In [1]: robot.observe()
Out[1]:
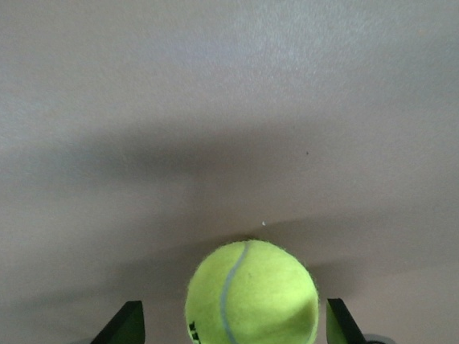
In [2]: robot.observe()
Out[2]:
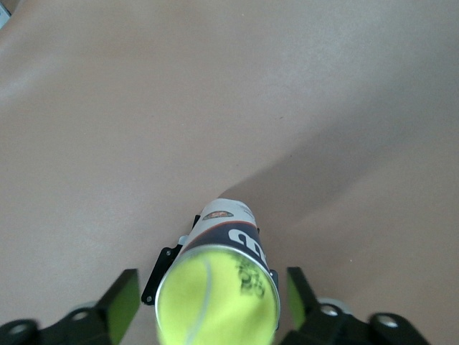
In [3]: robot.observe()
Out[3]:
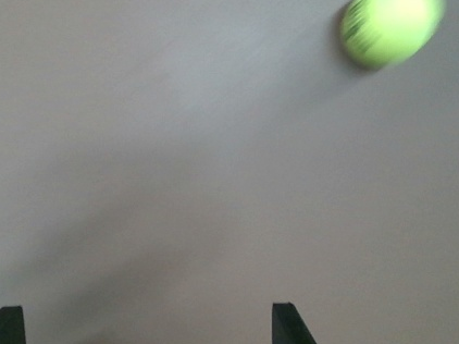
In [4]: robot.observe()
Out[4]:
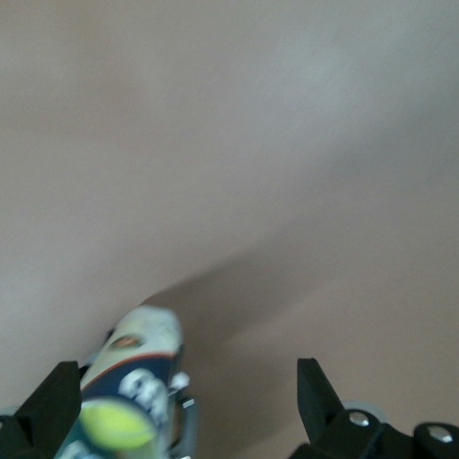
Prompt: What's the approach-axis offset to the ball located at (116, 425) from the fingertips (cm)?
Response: 5.8 cm

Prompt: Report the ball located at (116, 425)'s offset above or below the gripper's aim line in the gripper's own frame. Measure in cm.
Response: 6.9 cm down

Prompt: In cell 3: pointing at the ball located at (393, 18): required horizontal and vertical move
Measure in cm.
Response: 18.5 cm right, then 15.1 cm up

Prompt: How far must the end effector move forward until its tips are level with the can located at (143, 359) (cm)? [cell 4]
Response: 11.9 cm

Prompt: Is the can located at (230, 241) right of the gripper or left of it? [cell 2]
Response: right

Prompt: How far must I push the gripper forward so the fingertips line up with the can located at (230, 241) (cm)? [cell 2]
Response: 3.0 cm

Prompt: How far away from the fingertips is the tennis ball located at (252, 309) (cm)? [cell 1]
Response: 3.1 cm

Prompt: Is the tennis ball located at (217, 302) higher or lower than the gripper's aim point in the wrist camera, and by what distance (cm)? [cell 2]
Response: 0.8 cm down

